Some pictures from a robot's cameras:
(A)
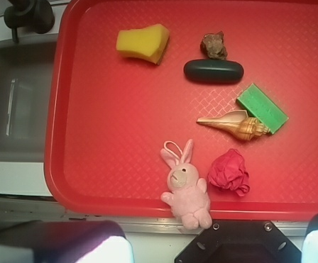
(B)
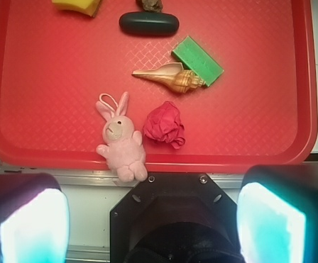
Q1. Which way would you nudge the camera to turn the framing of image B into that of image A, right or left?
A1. Left.

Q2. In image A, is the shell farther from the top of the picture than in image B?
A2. Yes.

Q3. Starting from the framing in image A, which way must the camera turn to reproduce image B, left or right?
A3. Right.

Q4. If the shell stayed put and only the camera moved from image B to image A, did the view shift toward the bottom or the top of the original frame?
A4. The top.

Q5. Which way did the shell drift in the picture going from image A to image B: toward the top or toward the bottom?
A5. Toward the top.

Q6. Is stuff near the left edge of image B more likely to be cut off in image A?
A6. No.

